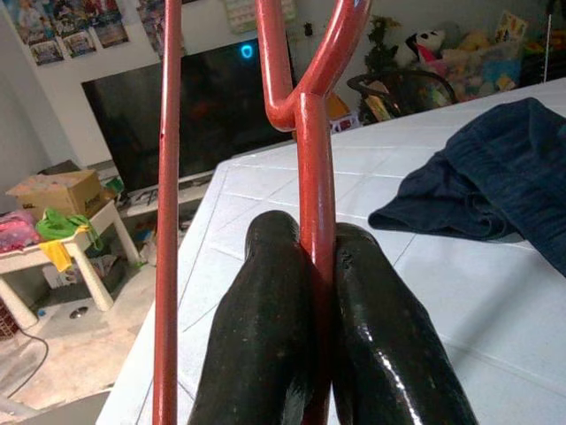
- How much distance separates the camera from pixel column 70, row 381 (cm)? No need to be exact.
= 130
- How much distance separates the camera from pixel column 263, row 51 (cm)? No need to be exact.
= 10
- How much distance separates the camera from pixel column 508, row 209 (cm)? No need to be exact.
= 26
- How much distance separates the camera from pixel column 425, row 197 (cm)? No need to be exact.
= 33
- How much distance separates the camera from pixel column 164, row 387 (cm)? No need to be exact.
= 12
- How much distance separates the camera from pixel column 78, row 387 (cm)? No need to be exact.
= 126
